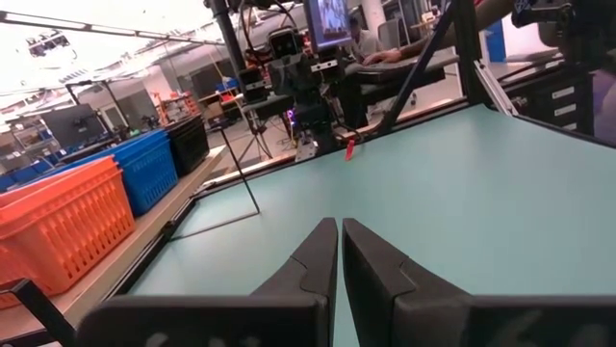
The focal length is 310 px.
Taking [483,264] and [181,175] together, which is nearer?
[483,264]

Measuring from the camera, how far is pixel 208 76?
3.646 m

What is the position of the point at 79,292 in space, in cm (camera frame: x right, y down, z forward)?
(-17.3, 8.7, 23.0)

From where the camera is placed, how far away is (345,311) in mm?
275

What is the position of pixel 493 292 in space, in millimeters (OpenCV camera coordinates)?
(140, 89, 236)

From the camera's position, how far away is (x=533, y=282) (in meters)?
0.230

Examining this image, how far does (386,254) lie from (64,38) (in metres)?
4.770

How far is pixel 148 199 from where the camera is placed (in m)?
0.366

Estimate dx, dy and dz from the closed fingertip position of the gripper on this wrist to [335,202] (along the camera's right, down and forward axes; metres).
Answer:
(0.025, 0.019, 0.331)

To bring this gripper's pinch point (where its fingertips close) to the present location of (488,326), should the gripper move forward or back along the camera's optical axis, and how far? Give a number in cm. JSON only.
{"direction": "back", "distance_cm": 7.4}

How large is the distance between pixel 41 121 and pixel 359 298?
14.283 ft

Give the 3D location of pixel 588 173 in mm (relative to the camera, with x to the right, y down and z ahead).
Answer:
(279, -3, 309)

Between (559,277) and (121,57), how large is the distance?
4.642 meters

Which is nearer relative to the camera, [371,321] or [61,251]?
[371,321]

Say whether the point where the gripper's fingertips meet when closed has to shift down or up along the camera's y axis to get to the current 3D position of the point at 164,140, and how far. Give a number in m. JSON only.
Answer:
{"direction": "up", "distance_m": 0.068}

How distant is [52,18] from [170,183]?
4379 mm

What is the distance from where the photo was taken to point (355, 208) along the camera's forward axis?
0.408m

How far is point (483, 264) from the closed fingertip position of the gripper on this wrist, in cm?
21.2

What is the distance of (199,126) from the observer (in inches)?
20.42

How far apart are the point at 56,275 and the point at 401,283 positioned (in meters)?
0.268

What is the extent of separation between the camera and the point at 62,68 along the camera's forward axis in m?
3.650

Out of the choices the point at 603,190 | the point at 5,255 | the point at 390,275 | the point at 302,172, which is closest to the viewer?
the point at 390,275

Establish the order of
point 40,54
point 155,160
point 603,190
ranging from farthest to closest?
point 40,54
point 155,160
point 603,190

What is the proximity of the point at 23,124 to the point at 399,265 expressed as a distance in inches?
173.41

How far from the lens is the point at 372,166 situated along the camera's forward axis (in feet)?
1.619

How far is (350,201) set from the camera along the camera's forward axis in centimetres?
42.7
